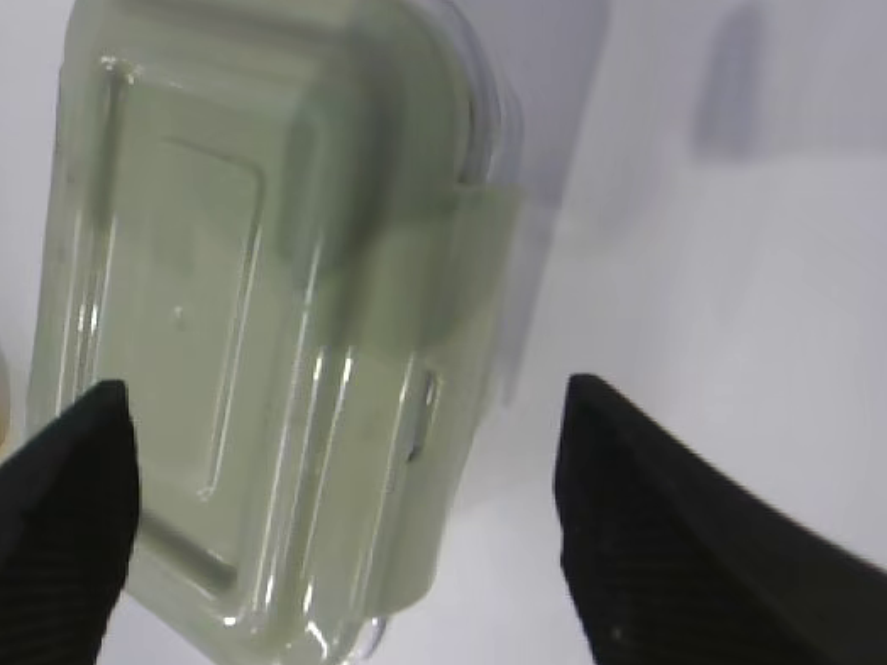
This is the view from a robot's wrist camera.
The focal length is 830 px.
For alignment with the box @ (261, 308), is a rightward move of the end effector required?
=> no
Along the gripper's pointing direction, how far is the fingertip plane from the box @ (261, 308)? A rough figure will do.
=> Approximately 0.04 m.
